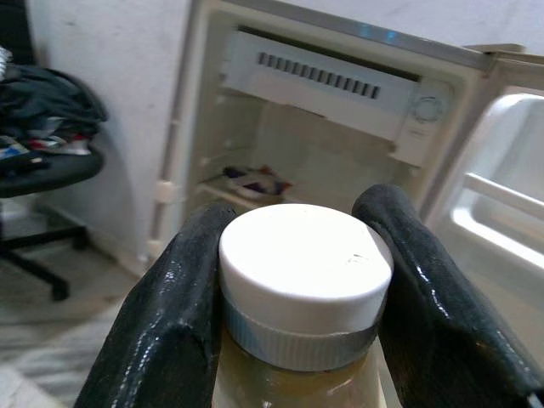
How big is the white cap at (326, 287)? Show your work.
Physical span ≈ 3.1 cm
Opposite edges: (221, 287), (387, 287)
Span in the image = 387 - 221 = 166 px
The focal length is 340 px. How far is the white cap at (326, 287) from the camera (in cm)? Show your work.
Depth = focal length · physical span / span in the image = 340 · 3.1 / 166 = 6.3 cm
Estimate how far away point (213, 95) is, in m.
0.63
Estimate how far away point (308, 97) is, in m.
0.58
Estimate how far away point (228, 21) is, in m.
0.56
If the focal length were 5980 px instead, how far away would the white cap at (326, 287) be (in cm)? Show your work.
Depth = focal length · physical span / span in the image = 5980 · 3.1 / 166 = 111.7 cm
